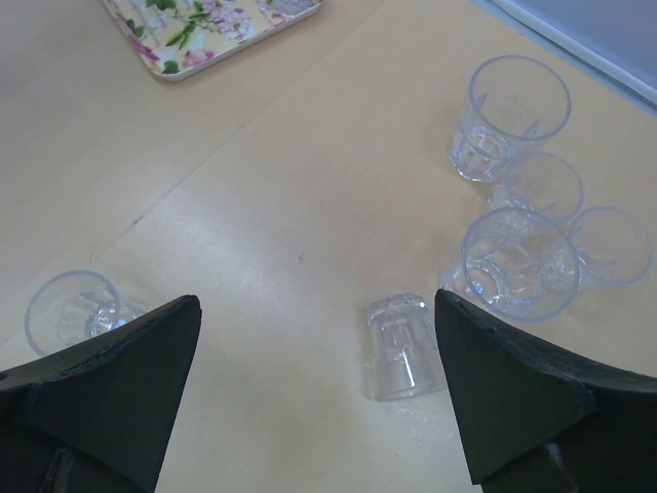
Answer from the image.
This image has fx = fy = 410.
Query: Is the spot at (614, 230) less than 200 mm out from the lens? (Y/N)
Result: N
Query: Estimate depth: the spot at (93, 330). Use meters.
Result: 0.345 m
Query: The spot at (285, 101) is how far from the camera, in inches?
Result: 16.6 in
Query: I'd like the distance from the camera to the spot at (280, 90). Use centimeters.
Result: 42.7 cm
